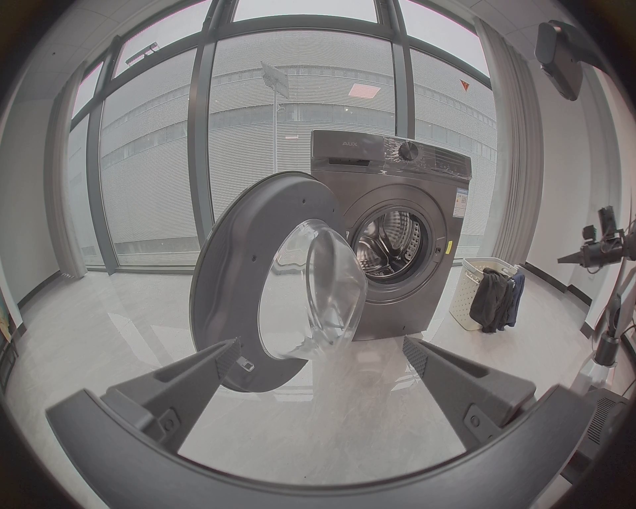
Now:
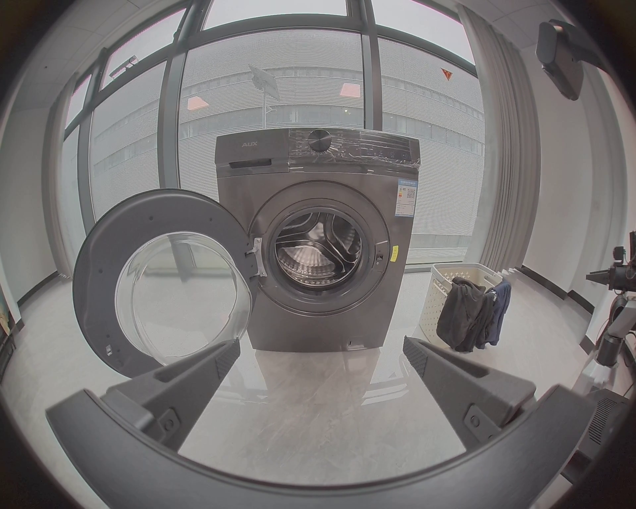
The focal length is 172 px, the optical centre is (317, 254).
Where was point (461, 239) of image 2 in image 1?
[473, 237]
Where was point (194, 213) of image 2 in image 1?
[325, 202]
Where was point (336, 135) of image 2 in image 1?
[419, 148]
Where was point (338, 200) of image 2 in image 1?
[415, 202]
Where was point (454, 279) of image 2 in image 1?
[485, 270]
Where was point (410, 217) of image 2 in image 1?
[462, 218]
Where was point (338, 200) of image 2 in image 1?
[415, 201]
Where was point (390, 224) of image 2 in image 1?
[448, 224]
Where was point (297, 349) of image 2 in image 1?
[356, 338]
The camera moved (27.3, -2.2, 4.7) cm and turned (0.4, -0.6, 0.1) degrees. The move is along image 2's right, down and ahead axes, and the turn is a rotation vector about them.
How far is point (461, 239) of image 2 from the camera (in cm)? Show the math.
Same point in image 1: (473, 237)
Lens distortion: too large to triangulate
Estimated depth ≈ 139.4 cm
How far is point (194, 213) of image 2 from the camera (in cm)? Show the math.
Same point in image 1: (325, 202)
Lens distortion: too large to triangulate
Estimated depth ≈ 30.3 cm
